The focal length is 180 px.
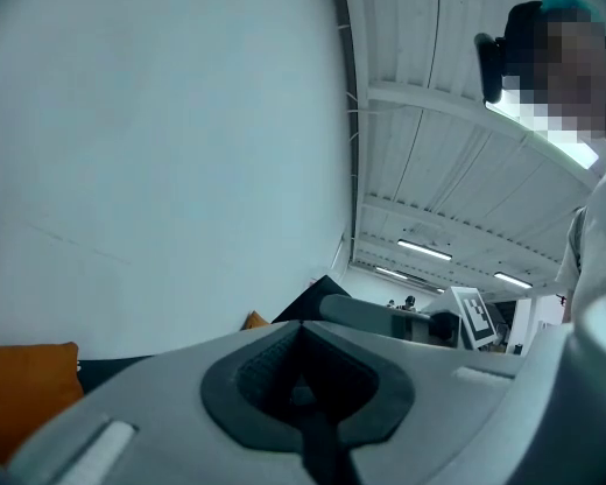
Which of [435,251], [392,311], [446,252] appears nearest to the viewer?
[392,311]

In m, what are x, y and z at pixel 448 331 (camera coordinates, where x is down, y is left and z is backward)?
(0.084, -0.135, -0.128)

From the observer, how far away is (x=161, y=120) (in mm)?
295

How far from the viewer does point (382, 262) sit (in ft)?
19.446

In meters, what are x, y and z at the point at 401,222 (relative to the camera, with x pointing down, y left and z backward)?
(-0.411, -2.022, -3.332)

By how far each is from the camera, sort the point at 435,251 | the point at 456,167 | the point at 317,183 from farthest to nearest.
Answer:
the point at 435,251
the point at 456,167
the point at 317,183

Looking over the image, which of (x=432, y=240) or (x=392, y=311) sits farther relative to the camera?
(x=432, y=240)

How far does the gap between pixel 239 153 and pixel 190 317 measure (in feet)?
2.091

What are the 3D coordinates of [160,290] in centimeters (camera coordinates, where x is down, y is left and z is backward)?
(14.8, 42.7, -43.1)

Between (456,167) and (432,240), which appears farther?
(432,240)

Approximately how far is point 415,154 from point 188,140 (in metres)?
2.329

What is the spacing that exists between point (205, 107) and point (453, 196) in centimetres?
299.1

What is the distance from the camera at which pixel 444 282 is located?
5160 millimetres

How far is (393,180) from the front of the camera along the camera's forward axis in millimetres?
2380

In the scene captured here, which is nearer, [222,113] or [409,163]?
[222,113]

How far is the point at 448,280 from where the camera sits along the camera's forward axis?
5083 millimetres

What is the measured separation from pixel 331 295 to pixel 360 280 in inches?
264.84

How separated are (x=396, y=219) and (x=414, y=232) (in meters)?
0.571

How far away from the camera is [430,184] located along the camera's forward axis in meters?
2.101

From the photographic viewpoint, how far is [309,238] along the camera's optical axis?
158.2cm

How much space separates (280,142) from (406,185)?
234.6cm

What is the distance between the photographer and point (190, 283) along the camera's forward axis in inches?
21.16

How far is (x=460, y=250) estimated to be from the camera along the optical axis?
316.4 cm
